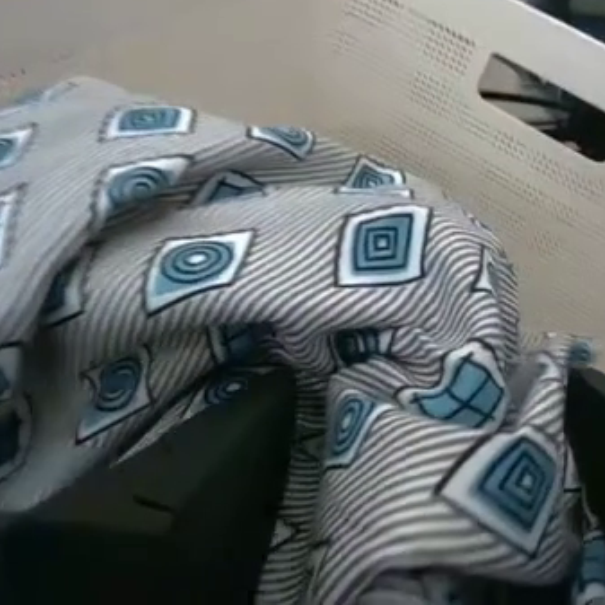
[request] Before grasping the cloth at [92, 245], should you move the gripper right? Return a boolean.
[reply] false
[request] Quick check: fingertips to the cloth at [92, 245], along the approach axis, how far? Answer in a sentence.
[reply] The remaining forward travel before the fingers are even with the cloth at [92, 245] is 12 millimetres.
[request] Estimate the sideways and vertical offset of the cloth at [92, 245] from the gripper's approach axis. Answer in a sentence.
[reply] It's 66 millimetres left and 25 millimetres up in the gripper's frame.
